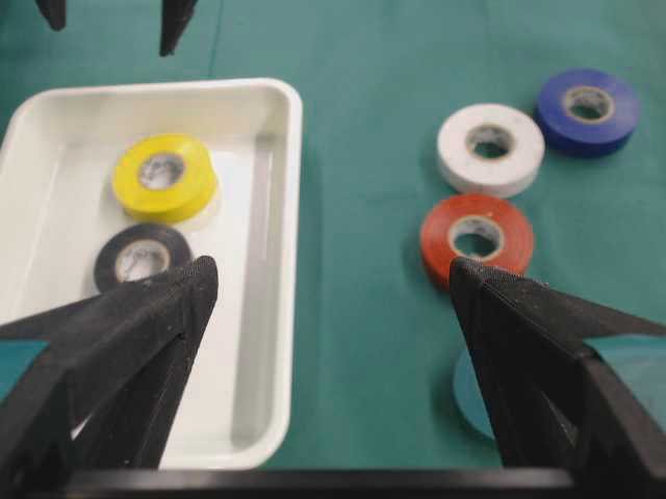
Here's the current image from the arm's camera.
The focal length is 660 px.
> Measure point (110,71) to the point at pixel (275,312), straight line. (in cm) Digits only.
29.9
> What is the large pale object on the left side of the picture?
It is a white tray with two rolls of tape in it.
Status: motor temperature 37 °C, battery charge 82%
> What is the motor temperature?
37 °C
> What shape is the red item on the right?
Round, with a hole in the middle
> Point (236,454) is how far from the camera? (in cm) Digits only.
35.8
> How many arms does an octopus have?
Eight
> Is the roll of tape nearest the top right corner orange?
No, it's blue.
> How far is point (110,71) from where the picture was taken? (in cm) Digits only.
57.9
> How far into the scene is the point at pixel (275,312), counting from the camera? (in cm) Digits only.
41.4
